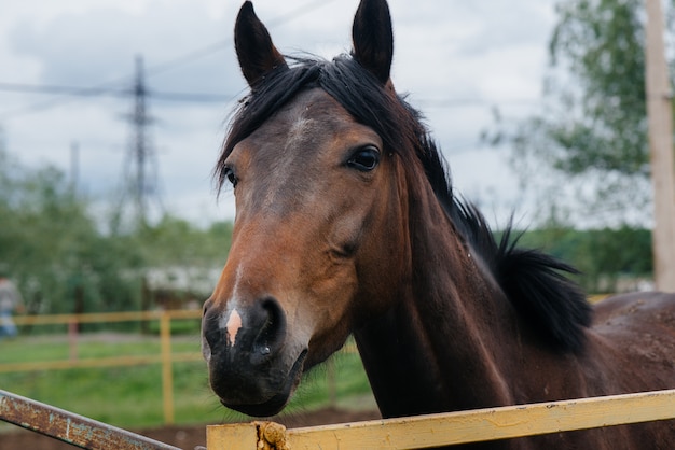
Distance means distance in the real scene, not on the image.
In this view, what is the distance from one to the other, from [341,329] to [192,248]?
76.0 ft

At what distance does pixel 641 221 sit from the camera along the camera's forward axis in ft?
53.2

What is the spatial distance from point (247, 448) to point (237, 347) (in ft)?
0.76

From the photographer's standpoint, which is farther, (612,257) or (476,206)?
(612,257)

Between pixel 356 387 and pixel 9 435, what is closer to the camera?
pixel 9 435

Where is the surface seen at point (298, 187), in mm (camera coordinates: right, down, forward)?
(-111, -105, 2004)

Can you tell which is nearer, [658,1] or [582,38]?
[658,1]

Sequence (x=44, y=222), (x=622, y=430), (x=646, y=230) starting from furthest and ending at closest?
(x=44, y=222)
(x=646, y=230)
(x=622, y=430)

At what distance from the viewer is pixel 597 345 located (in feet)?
9.85

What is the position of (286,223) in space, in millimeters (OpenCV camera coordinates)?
(-140, -4, 1942)

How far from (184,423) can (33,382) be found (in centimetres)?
404

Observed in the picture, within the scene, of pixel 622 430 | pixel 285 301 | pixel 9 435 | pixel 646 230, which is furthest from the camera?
pixel 646 230

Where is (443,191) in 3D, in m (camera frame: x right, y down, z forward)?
(0.42, -0.13, 2.77)

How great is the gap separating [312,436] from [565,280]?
5.79 ft

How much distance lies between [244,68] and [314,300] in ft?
3.35

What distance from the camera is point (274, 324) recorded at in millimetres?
1758

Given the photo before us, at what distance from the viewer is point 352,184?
6.91ft

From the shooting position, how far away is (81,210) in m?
24.9

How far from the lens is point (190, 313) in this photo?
11.1 m

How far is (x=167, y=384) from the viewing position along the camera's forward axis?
35.6 ft

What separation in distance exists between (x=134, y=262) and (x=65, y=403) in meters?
12.4

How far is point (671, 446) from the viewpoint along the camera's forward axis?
9.20 ft

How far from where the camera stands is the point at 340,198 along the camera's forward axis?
2068 millimetres
